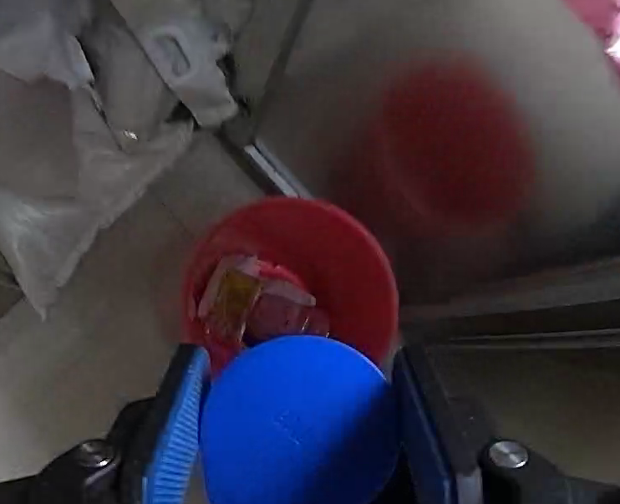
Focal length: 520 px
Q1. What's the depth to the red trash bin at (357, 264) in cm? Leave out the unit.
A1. 57.0

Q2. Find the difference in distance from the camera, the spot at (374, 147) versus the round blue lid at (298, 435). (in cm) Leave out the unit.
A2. 37.0

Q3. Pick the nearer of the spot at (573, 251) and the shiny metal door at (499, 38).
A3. shiny metal door at (499, 38)

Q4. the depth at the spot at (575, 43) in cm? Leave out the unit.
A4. 22.8

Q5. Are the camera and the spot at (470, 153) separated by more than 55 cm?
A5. no

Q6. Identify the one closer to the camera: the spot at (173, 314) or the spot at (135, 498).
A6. spot at (135, 498)

